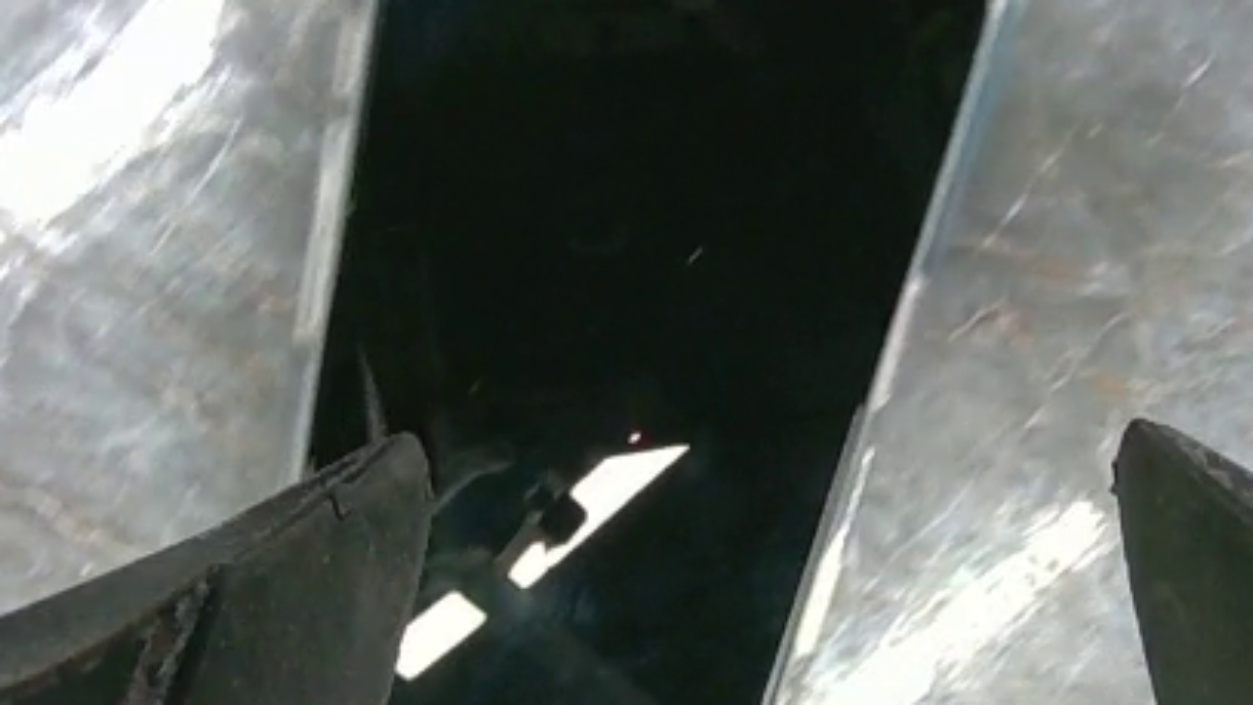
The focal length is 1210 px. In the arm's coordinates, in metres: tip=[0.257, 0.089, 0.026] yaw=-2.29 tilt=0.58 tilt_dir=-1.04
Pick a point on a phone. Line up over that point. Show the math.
Phone: at (654, 306)
Spot straight below the gripper: (745, 407)
Gap right in the image ≈ -0.012 m
Gap up in the image ≈ 0.015 m
Image right, in the arm's axes = (cos(yaw), sin(yaw)) = (cos(-2.29), sin(-2.29)) = (-0.659, -0.752)
Image up, in the arm's axes = (-sin(yaw), cos(yaw)) = (0.752, -0.659)
Move = gap right * image right + gap up * image up = -0.012 * (-0.659, -0.752) + 0.015 * (0.752, -0.659) = (0.019, -0.001) m
Target = tip + move = (0.257, 0.089) + (0.019, -0.001) = (0.276, 0.088) m
Length of the move = sqrt(0.019^2 + (-0.001)^2) = 0.019 m
Lined up before the move (within 0.02 m)? 0.019 < 0.02, so yes
